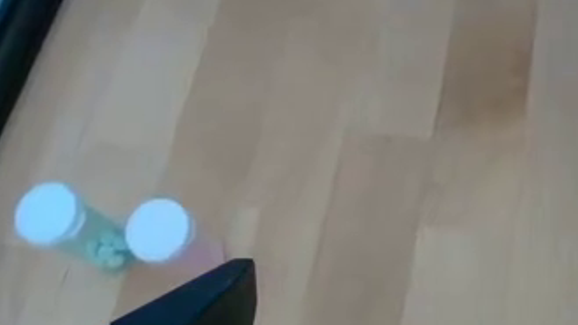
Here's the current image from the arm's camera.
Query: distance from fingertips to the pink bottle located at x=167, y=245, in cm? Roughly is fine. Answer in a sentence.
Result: Right now, the pink bottle located at x=167, y=245 is 15 centimetres from the gripper tips.
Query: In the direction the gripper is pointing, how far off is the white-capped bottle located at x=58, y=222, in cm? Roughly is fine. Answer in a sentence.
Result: Looking down the gripper's axis, the fingertips are behind the white-capped bottle located at x=58, y=222 by 12 centimetres.
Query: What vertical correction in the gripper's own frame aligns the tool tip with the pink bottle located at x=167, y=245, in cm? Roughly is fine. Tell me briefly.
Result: Move the gripper 4 centimetres down.
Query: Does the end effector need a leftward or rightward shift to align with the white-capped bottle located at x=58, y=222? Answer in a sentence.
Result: Compared with the jaws, the white-capped bottle located at x=58, y=222 is off to the left.
